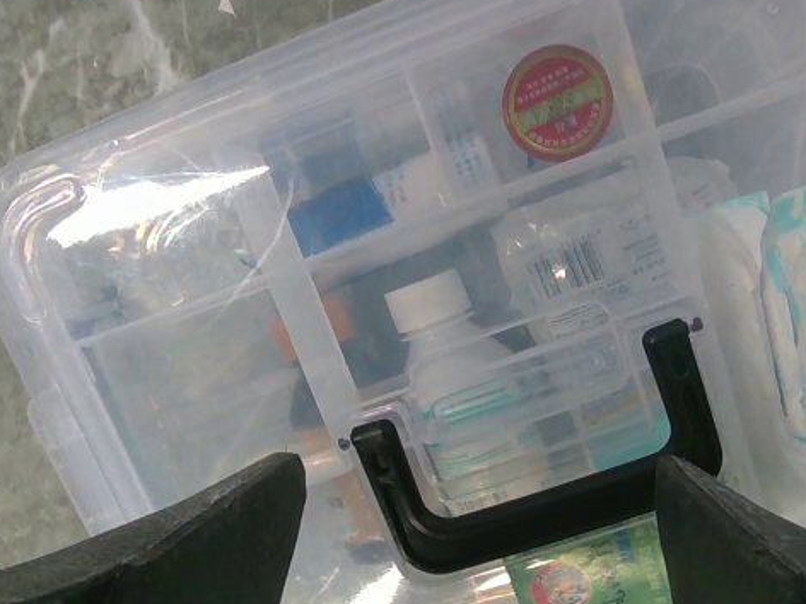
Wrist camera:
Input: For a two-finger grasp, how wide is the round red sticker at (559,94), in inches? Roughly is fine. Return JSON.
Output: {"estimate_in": 1}
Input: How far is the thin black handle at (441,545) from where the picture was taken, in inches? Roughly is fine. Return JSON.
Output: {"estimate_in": 6}
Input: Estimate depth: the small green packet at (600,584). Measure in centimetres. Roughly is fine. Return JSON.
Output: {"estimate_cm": 16}
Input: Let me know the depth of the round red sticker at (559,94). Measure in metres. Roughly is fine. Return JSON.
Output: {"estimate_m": 0.14}
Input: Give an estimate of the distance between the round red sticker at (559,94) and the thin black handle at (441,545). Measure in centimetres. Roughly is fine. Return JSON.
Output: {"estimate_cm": 10}
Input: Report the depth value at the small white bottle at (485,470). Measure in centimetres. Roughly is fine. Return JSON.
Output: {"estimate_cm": 15}
